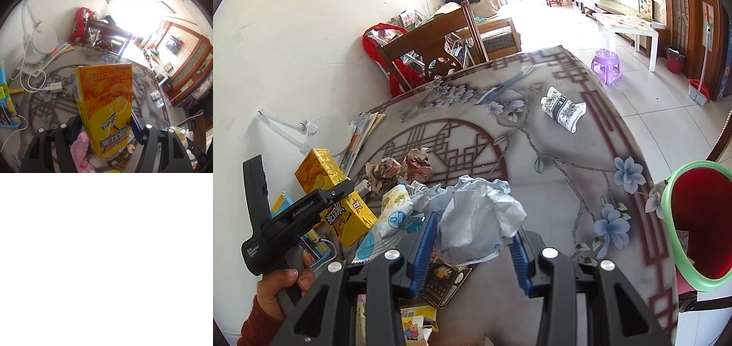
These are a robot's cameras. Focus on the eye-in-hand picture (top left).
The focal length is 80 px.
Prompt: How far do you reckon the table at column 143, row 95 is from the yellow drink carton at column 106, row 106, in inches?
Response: approx. 15 in

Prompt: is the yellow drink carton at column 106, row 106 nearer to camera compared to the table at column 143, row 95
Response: yes

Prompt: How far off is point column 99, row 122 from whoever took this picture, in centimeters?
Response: approx. 7 cm

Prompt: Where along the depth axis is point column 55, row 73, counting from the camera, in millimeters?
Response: approx. 293 mm

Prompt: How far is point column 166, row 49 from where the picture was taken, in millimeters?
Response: approx. 2402 mm

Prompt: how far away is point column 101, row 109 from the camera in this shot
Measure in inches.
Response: approx. 3 in

